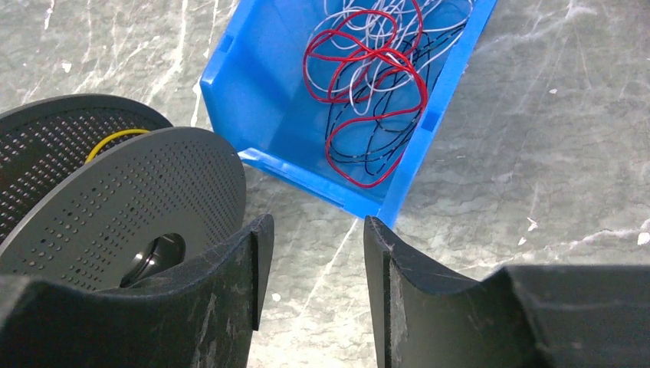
Query: Taking the blue bin at [264, 113] as the reference, is the grey perforated spool at [161, 187] closer or farther from the camera's point of view?
Result: Closer.
Query: If the goal is clearance from the blue bin at [264, 113], is the correct sideways move for the gripper right or left?
Result: Right.
Query: Going by the photo, to move the blue bin at [264, 113] to where the grey perforated spool at [161, 187] is, would you go right or left?
Result: Left.
Query: Which direction on screen, down or up, brings the grey perforated spool at [161, 187] to the blue bin at [264, 113]?
Result: Up.
